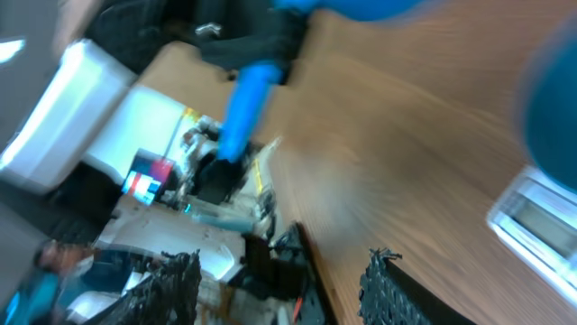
In the photo, the white scale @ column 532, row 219 is found to the right of the gripper.
In the pointing direction, the distance still to close between the jaws and the white scale is 15 cm.
